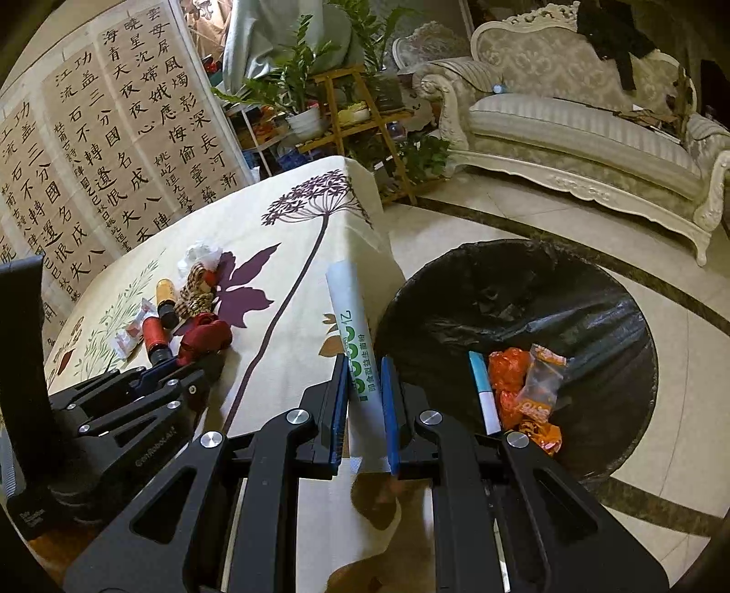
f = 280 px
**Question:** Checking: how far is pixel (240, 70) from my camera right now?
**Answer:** In camera coordinates, pixel (240, 70) has a depth of 0.882 meters.

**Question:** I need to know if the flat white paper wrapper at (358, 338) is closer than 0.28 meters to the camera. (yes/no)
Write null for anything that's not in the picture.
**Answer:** Yes

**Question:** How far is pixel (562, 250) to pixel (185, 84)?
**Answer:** The Euclidean distance from pixel (562, 250) to pixel (185, 84) measures 1.228 meters.

